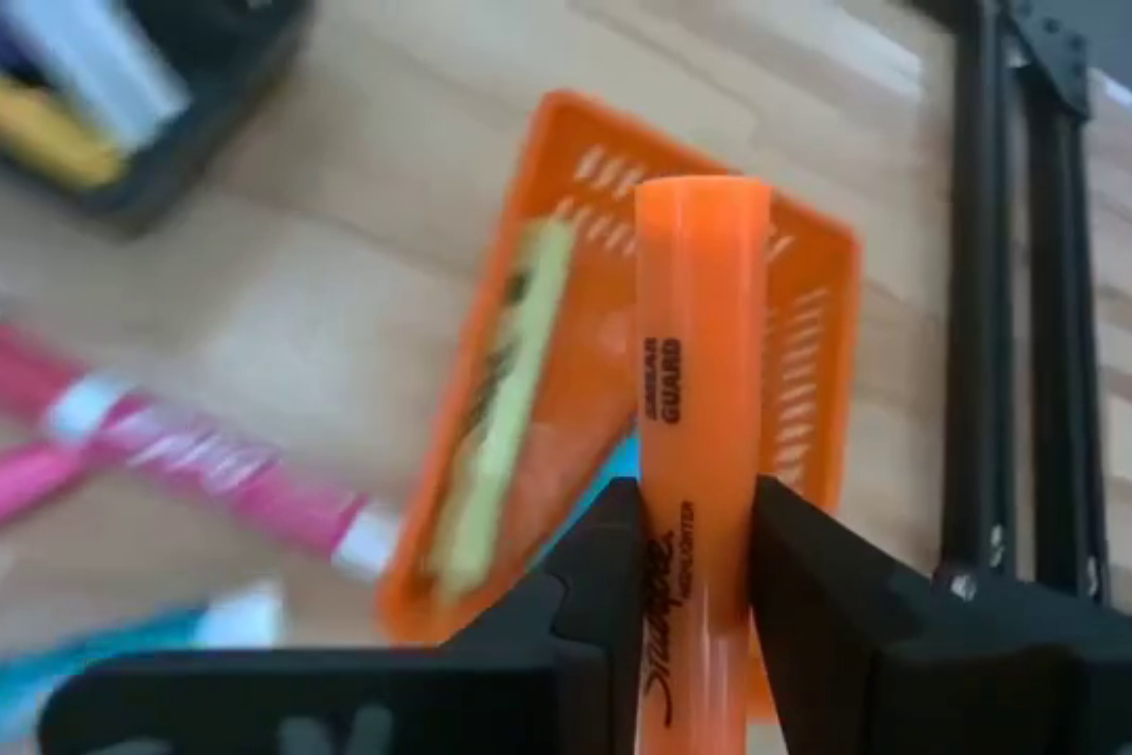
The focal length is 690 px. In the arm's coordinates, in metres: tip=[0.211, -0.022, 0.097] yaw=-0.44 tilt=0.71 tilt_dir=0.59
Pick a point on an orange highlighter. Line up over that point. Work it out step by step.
Orange highlighter: pixel (688, 359)
Where the gripper would land: (510, 524)
Offset right in the image ≈ -0.013 m, after correcting for the viewing angle (in raw pixels, the point is right of the landing spot)
Offset up in the image ≈ 0.016 m
Image right, in the arm's axes = (cos(yaw), sin(yaw)) = (cos(-0.44), sin(-0.44)) = (0.905, -0.426)
Image up, in the arm's axes = (-sin(yaw), cos(yaw)) = (0.426, 0.905)
Move = offset right × image right + offset up × image up = -0.013 × (0.905, -0.426) + 0.016 × (0.426, 0.905) = (-0.005, 0.020) m
New position = tip + move = (0.211, -0.022) + (-0.005, 0.020) = (0.206, -0.002) m
Length of the move = √((-0.005)² + 0.020²) = 0.021 m
Lined up before the move (within 0.02 m)? 0.021 ≥ 0.02, so no
